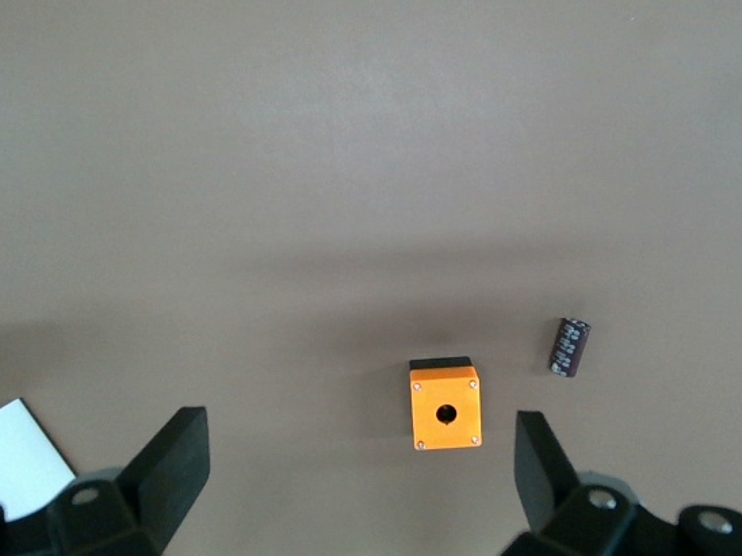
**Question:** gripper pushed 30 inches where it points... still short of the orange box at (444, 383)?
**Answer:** no

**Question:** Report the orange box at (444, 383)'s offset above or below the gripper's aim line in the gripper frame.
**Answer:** 5.6 inches down

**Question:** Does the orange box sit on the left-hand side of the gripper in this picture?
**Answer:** no

